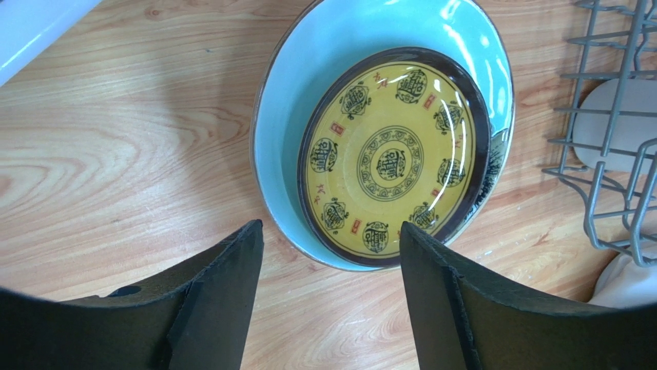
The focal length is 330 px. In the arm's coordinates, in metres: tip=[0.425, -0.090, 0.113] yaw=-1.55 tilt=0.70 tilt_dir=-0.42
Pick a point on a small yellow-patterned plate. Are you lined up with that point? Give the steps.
Small yellow-patterned plate: pixel (393, 155)
Going straight down, the gripper lands at: (299, 195)
Error right in the image ≈ 0.072 m
Error up in the image ≈ 0.018 m
Image right, in the arm's axes = (cos(yaw), sin(yaw)) = (cos(-1.55), sin(-1.55)) = (0.021, -1.000)
Image up, in the arm's axes = (-sin(yaw), cos(yaw)) = (1.000, 0.021)
Move = error right × image right + error up × image up = 0.072 × (0.021, -1.000) + 0.018 × (1.000, 0.021) = (0.020, -0.072) m
New position = tip + move = (0.425, -0.090) + (0.020, -0.072) = (0.445, -0.162) m
Length of the move = √(0.020² + (-0.072)²) = 0.075 m
Lined up (within 0.02 m)? 0.075 ≥ 0.02, so no
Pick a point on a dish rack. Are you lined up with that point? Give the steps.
Dish rack: pixel (598, 176)
Going straight down, the gripper lands at: (299, 195)
Error right in the image ≈ 0.244 m
Error up in the image ≈ -0.001 m
Image right, in the arm's axes = (cos(yaw), sin(yaw)) = (cos(-1.55), sin(-1.55)) = (0.021, -1.000)
Image up, in the arm's axes = (-sin(yaw), cos(yaw)) = (1.000, 0.021)
Move = error right × image right + error up × image up = 0.244 × (0.021, -1.000) + (-0.001) × (1.000, 0.021) = (0.004, -0.244) m
New position = tip + move = (0.425, -0.090) + (0.004, -0.244) = (0.429, -0.334) m
Length of the move = √(0.004² + (-0.244)²) = 0.244 m
Lined up (within 0.02 m)? 0.244 ≥ 0.02, so no
